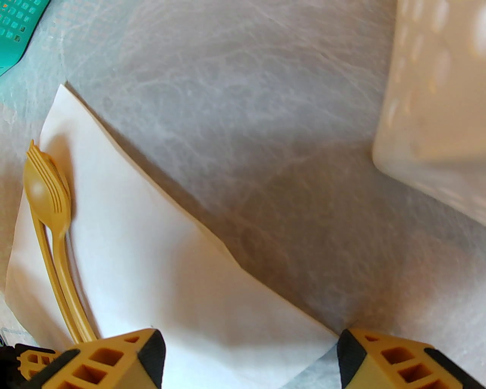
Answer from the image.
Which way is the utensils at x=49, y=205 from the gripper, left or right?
left

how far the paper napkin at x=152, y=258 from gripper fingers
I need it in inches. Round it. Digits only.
2

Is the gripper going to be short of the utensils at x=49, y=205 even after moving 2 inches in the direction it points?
No.

